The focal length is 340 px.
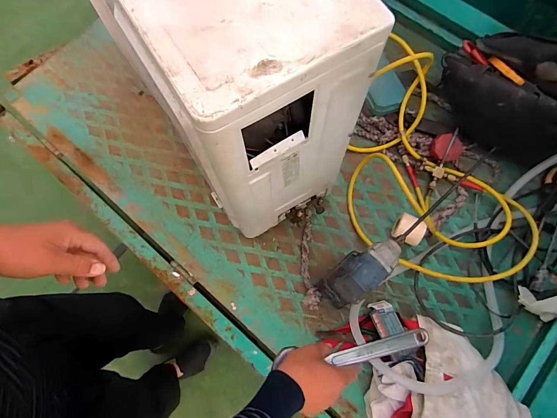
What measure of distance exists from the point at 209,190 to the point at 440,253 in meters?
0.603

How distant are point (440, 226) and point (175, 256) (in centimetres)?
66.3

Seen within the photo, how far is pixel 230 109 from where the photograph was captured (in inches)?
13.17

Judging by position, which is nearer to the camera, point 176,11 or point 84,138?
point 176,11

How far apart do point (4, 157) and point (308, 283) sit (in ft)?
5.270

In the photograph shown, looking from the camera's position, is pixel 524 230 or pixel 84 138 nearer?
pixel 524 230

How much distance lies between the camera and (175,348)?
4.173 feet

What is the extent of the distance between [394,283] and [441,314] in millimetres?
122

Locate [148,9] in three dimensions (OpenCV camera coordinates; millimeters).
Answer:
(-142, -219, 375)

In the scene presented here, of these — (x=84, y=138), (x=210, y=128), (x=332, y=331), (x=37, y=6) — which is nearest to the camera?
(x=210, y=128)

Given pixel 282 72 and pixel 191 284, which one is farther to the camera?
pixel 191 284

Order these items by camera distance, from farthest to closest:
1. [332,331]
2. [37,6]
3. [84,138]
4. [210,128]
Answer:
[37,6] > [84,138] > [332,331] > [210,128]

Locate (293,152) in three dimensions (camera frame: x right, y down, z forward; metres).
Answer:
(0.023, -0.084, 0.503)

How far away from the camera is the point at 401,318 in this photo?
2.505ft

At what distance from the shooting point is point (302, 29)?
14.19 inches

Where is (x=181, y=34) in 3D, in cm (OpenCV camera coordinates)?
(-10.2, -18.3, 35.8)

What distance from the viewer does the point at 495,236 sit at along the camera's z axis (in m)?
0.786

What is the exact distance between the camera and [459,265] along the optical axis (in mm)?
837

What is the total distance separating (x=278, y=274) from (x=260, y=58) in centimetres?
56.8

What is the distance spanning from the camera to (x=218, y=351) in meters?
1.272

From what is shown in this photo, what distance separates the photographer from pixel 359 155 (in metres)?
0.912

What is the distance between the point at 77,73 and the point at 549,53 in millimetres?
1237

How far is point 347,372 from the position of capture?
0.525 m
